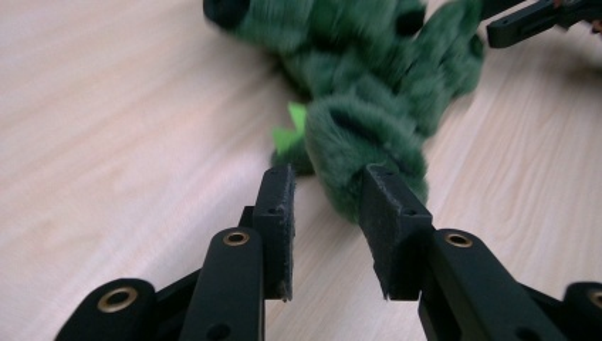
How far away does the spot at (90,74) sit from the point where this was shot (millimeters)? Measured from the camera, the spot at (90,74) is 192 millimeters away.
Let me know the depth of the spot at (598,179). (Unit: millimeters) The spot at (598,179) is at a depth of 220 millimeters.
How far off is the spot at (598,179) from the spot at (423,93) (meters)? The direct distance between the spot at (423,93) and the spot at (598,179) works out to 0.155 meters.
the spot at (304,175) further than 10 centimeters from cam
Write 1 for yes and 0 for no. 1
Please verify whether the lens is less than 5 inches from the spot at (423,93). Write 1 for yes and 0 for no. 0
